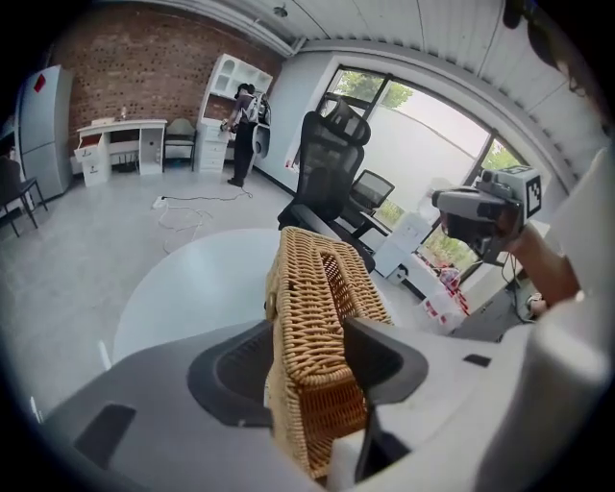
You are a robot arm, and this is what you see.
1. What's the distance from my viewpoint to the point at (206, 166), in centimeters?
approx. 187.9 centimeters
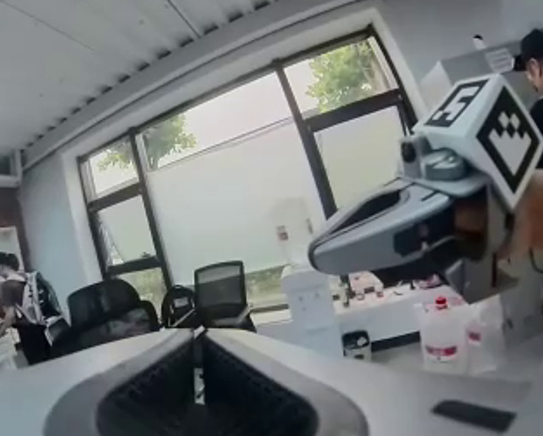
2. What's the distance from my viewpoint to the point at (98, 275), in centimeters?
approx. 266.5 centimeters
